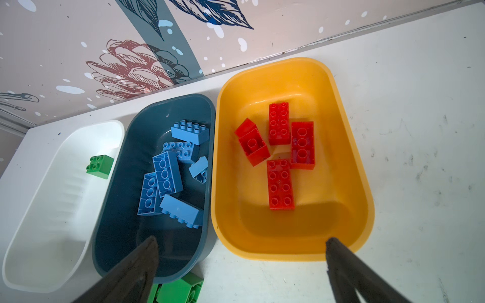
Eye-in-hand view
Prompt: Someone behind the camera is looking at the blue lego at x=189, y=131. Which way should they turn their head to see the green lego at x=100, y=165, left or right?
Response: left

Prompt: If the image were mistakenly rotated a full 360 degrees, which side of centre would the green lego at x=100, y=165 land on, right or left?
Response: left

